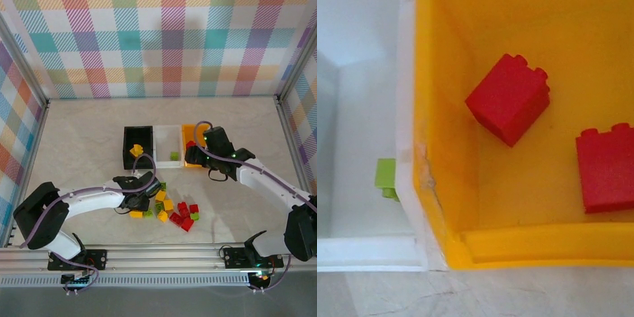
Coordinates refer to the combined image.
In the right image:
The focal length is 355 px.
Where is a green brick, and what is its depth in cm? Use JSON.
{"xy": [387, 178], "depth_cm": 22.7}
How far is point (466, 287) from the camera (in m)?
0.236
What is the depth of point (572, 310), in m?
0.211
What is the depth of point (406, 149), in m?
0.174
